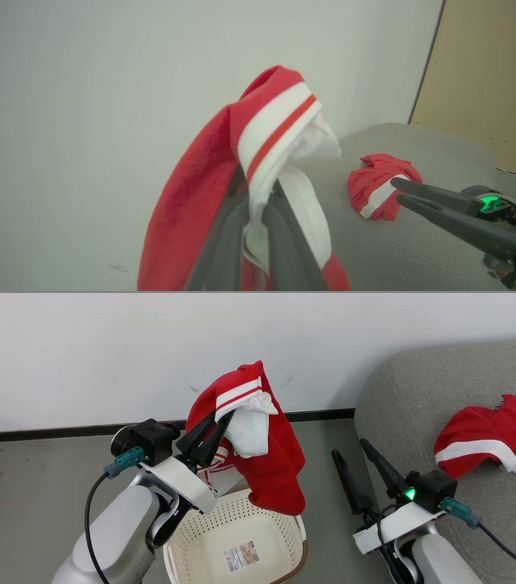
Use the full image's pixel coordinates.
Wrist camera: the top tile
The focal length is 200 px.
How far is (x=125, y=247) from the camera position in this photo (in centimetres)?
45.4

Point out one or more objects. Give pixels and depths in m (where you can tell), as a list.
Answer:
- garment (202, 186)
- tan panel (472, 73): 1.283 m

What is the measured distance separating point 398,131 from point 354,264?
831 mm

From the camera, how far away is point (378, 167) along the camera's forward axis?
0.451 m

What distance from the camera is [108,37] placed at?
315 mm

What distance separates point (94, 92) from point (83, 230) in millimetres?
284

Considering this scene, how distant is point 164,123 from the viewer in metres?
0.420

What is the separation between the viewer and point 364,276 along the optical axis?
415 mm

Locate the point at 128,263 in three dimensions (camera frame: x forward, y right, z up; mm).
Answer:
(474, -325, -309)

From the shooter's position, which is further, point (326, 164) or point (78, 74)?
point (326, 164)

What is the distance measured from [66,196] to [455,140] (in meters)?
1.402

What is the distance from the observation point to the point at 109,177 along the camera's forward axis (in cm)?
38.4

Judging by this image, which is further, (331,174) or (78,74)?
(331,174)

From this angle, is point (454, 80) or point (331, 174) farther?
point (454, 80)

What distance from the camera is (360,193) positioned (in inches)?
17.33

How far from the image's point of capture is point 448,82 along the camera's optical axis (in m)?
1.403

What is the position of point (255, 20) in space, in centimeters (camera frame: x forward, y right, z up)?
(47.6, -0.8, 29.0)

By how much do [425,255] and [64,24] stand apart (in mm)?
727
